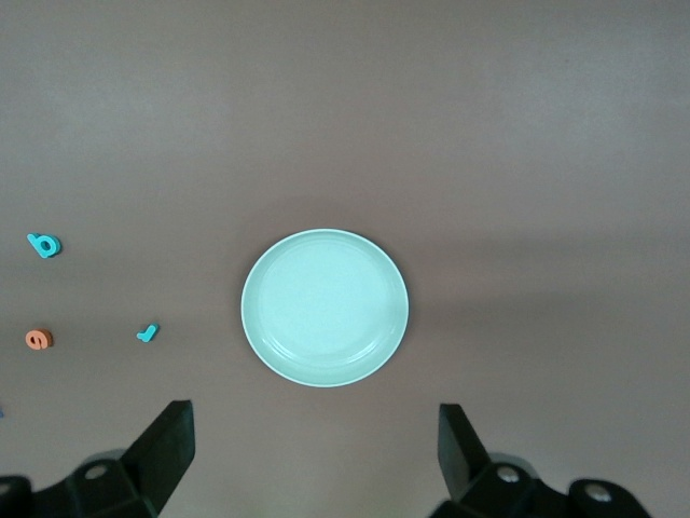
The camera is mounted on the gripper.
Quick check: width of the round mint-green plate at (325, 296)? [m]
Approximately 0.197 m.

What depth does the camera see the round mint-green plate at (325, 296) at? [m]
The round mint-green plate at (325, 296) sits about 0.511 m away.

